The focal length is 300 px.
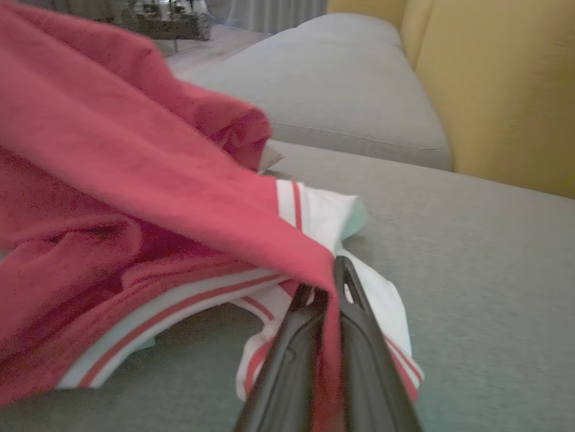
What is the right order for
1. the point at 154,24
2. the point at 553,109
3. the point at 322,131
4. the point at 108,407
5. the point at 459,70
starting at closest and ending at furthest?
the point at 108,407 → the point at 553,109 → the point at 322,131 → the point at 459,70 → the point at 154,24

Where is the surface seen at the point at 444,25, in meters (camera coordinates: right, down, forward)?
(0.456, -0.559, 0.810)

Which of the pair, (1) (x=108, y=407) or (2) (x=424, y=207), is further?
(2) (x=424, y=207)

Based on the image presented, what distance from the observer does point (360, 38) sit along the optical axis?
112.8 centimetres

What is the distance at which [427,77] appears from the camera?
84.4 cm

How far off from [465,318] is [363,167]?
184 millimetres

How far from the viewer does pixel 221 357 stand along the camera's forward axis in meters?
0.152

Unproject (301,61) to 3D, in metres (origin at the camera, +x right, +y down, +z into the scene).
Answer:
(0.035, -0.376, 0.724)

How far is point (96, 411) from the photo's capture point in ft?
0.442

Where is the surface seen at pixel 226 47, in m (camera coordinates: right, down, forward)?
(-0.465, -1.302, 2.348)

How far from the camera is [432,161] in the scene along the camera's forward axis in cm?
48.9

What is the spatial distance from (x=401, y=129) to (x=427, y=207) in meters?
0.291

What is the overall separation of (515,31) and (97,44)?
516mm

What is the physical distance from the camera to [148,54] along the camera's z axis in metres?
0.169

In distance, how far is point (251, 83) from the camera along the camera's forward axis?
580 millimetres

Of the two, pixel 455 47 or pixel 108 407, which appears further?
pixel 455 47

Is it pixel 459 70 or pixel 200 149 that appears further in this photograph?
pixel 459 70

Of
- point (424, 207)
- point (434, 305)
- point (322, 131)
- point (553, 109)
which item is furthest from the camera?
point (322, 131)

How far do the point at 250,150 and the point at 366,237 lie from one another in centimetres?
10.8

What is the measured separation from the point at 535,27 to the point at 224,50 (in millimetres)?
2280

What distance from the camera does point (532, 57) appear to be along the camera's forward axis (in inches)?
13.37

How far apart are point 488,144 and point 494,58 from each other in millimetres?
150

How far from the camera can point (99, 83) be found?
14.1cm
